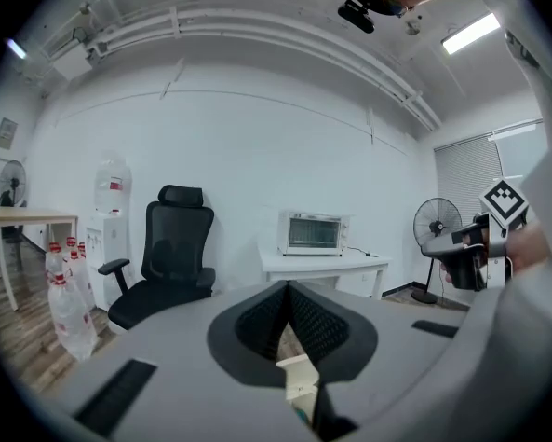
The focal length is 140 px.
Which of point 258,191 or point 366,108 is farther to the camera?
point 366,108

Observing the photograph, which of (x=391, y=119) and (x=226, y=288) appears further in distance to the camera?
(x=391, y=119)

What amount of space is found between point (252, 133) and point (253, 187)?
0.494m

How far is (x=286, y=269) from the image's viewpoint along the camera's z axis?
0.612m

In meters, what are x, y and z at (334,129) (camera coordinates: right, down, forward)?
(0.628, -0.987, 1.256)

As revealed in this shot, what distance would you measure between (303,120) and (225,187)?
100.7 centimetres

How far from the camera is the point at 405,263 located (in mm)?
1568

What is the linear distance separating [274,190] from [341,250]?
0.701 m

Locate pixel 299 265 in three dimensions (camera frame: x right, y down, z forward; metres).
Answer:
(0.108, 0.210, 0.642)

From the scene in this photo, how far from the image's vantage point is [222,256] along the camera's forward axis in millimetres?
1100

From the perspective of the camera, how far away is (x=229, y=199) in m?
1.093

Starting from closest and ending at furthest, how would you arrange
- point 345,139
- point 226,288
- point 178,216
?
point 178,216 < point 226,288 < point 345,139

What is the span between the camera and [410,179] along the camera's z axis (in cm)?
155.3

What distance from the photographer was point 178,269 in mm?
866

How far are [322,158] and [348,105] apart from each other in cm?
95.5

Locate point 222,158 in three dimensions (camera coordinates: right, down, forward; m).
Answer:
(-0.445, -0.516, 1.061)

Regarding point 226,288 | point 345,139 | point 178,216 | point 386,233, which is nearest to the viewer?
point 178,216

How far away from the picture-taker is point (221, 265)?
110.0 centimetres

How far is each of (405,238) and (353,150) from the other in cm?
145.1

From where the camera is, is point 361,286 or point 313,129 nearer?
point 313,129

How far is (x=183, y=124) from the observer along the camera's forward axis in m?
0.966

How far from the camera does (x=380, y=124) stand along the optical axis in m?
1.412

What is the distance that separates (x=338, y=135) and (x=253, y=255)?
1.475 meters
